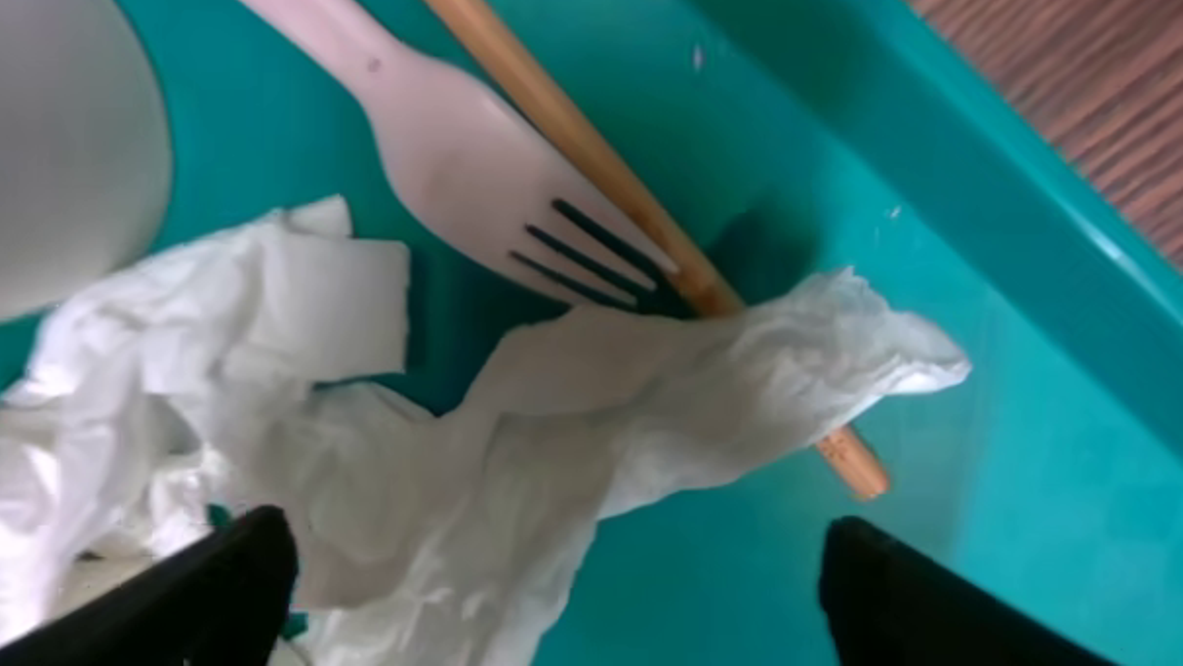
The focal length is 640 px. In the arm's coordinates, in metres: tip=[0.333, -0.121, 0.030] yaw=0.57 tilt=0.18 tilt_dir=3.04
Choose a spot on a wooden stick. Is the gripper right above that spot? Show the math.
Wooden stick: at (541, 108)
Going straight down, the gripper lands at: (563, 502)
Gap right in the picture ≈ -0.007 m
Gap up in the picture ≈ 0.060 m
Picture right, in the arm's axes = (cos(yaw), sin(yaw)) = (cos(0.57), sin(0.57)) = (0.842, 0.540)
Picture up, in the arm's axes = (-sin(yaw), cos(yaw)) = (-0.540, 0.842)
Move = gap right × picture right + gap up × picture up = -0.007 × (0.842, 0.540) + 0.060 × (-0.540, 0.842) = (-0.038, 0.047) m
Goal = tip + move = (0.333, -0.121) + (-0.038, 0.047) = (0.295, -0.074) m
Distance to move = √((-0.038)² + 0.047²) = 0.060 m
Lined up (within 0.02 m)? 0.060 ≥ 0.02, so no
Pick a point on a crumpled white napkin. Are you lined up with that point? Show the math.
Crumpled white napkin: at (518, 450)
Going straight down, the gripper lands at: (563, 502)
Gap right in the picture ≈ -0.009 m
Gap up in the picture ≈ 0.005 m
Picture right, in the arm's axes = (cos(yaw), sin(yaw)) = (cos(0.57), sin(0.57)) = (0.842, 0.540)
Picture up, in the arm's axes = (-sin(yaw), cos(yaw)) = (-0.540, 0.842)
Move = gap right × picture right + gap up × picture up = -0.009 × (0.842, 0.540) + 0.005 × (-0.540, 0.842) = (-0.010, -0.001) m
Goal = tip + move = (0.333, -0.121) + (-0.010, -0.001) = (0.323, -0.122) m
Distance to move = √((-0.010)² + (-0.001)²) = 0.010 m
Lined up (within 0.02 m)? 0.010 < 0.02, so yes
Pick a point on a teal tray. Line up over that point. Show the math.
Teal tray: at (967, 297)
Going straight down, the gripper lands at: (563, 502)
Gap right in the picture ≈ 0.067 m
Gap up in the picture ≈ 0.030 m
Picture right, in the arm's axes = (cos(yaw), sin(yaw)) = (cos(0.57), sin(0.57)) = (0.842, 0.540)
Picture up, in the arm's axes = (-sin(yaw), cos(yaw)) = (-0.540, 0.842)
Move = gap right × picture right + gap up × picture up = 0.067 × (0.842, 0.540) + 0.030 × (-0.540, 0.842) = (0.040, 0.061) m
Goal = tip + move = (0.333, -0.121) + (0.040, 0.061) = (0.373, -0.060) m
Distance to move = √(0.040² + 0.061²) = 0.073 m
Lined up before the move (within 0.02 m)? 0.073 ≥ 0.02, so no
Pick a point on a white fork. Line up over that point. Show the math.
White fork: at (453, 149)
Going straight down, the gripper lands at: (563, 502)
Gap right in the picture ≈ -0.019 m
Gap up in the picture ≈ 0.055 m
Picture right, in the arm's axes = (cos(yaw), sin(yaw)) = (cos(0.57), sin(0.57)) = (0.842, 0.540)
Picture up, in the arm's axes = (-sin(yaw), cos(yaw)) = (-0.540, 0.842)
Move = gap right × picture right + gap up × picture up = -0.019 × (0.842, 0.540) + 0.055 × (-0.540, 0.842) = (-0.046, 0.036) m
Goal = tip + move = (0.333, -0.121) + (-0.046, 0.036) = (0.287, -0.085) m
Distance to move = √((-0.046)² + 0.036²) = 0.058 m
Lined up before the move (within 0.02 m)? 0.058 ≥ 0.02, so no
